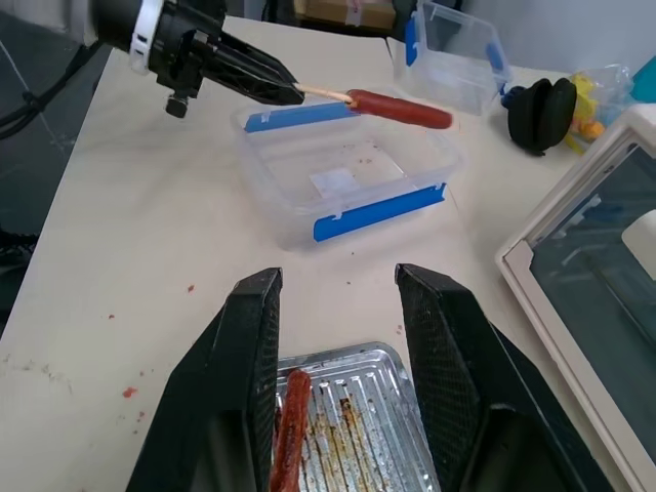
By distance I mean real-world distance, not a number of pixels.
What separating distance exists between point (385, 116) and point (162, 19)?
0.540 ft

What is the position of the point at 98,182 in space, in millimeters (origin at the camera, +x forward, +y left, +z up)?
(358, 198, 55)

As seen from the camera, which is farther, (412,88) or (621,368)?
(412,88)

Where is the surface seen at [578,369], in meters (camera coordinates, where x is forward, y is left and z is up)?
(0.298, -0.191, -0.093)

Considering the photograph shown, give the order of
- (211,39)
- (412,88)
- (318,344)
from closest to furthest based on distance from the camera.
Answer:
(211,39) < (318,344) < (412,88)

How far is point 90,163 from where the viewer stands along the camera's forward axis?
369 millimetres

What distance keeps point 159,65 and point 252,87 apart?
0.202ft

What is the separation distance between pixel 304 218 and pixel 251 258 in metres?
0.063

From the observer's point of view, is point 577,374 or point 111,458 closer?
point 111,458

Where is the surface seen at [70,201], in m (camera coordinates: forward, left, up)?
(0.338, 0.211, 0.036)

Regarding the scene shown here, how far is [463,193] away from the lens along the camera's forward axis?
1.517 ft

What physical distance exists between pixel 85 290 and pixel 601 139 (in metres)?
0.381

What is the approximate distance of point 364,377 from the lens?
0.293 metres

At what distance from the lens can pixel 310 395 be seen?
278 mm

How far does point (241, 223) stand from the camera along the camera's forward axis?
365 mm

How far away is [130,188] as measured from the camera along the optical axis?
0.363 metres

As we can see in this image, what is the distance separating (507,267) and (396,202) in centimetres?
11.6

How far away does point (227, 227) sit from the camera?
14.15 inches

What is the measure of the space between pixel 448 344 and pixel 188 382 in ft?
0.139

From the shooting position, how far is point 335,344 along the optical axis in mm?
309

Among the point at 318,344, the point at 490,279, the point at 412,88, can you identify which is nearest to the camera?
the point at 318,344

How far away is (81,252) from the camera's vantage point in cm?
31.3
